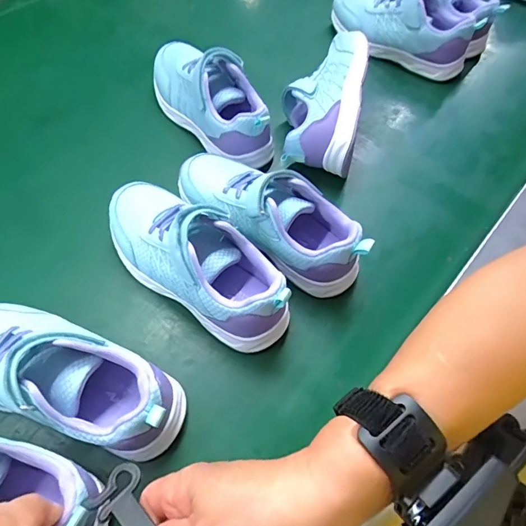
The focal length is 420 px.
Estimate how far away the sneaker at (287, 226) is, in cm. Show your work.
Edge pixels: (193, 156), (355, 280)
Real size across the view ≈ 20.6 cm
Apparent size = √((355 - 193)² + (280 - 156)²) = 204 px
Distance = focal length × real size / apparent size = 420 × 20.6 / 204 = 42.4 cm
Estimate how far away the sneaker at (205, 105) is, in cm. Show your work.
Edge pixels: (156, 54), (273, 156)
Real size across the view ≈ 18.8 cm
Apparent size = √((273 - 156)² + (156 - 54)²) = 155 px
Distance = focal length × real size / apparent size = 420 × 18.8 / 155 = 50.9 cm
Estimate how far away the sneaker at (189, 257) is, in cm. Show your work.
Edge pixels: (111, 197), (287, 327)
Real size across the view ≈ 20.2 cm
Apparent size = √((287 - 111)² + (327 - 197)²) = 219 px
Distance = focal length × real size / apparent size = 420 × 20.2 / 219 = 38.7 cm
